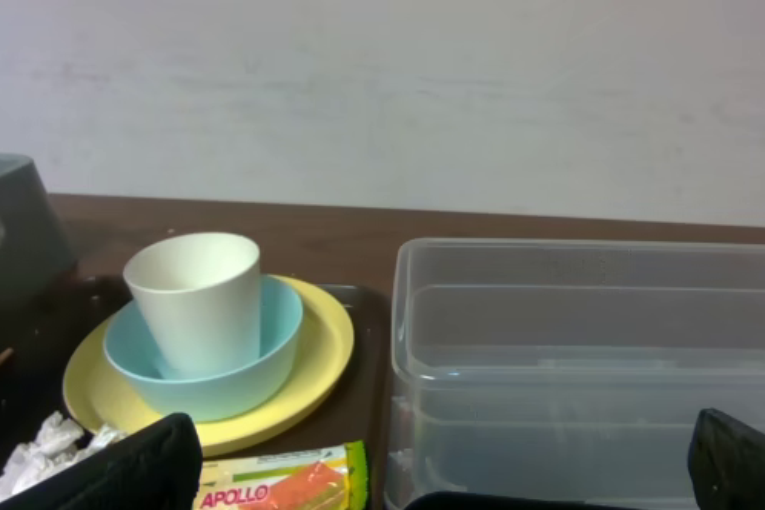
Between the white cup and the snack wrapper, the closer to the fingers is the snack wrapper.
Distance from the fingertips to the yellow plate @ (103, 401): 29.7 cm.
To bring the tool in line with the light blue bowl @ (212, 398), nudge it left.
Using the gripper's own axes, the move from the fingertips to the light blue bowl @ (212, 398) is 13.0 cm to the left, 11.4 cm down and 16.0 cm forward.
